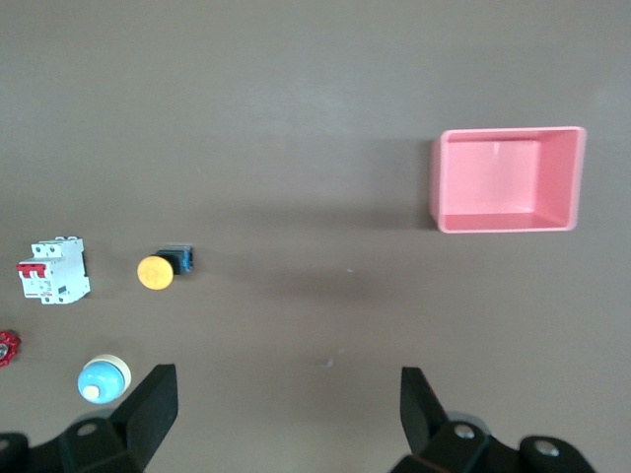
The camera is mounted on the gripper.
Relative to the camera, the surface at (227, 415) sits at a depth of 55 cm.
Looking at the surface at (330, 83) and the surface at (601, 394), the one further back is the surface at (601, 394).
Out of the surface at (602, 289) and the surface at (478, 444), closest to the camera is the surface at (478, 444).
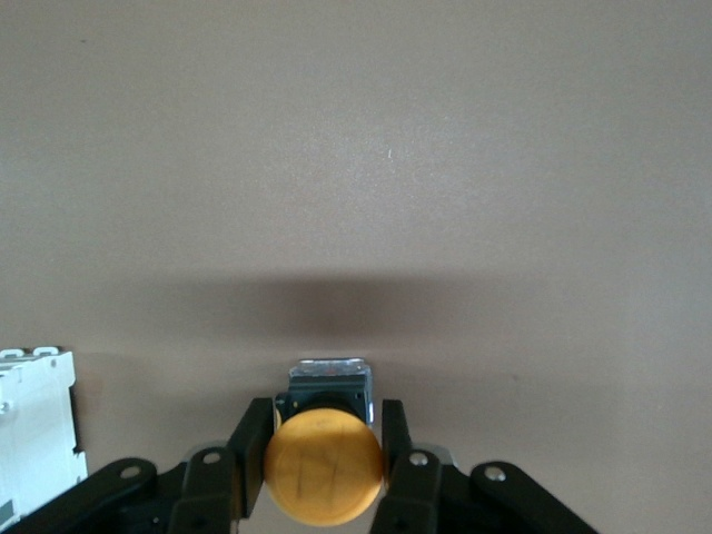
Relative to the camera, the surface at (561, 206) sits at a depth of 20 cm.
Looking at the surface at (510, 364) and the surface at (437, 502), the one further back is the surface at (510, 364).
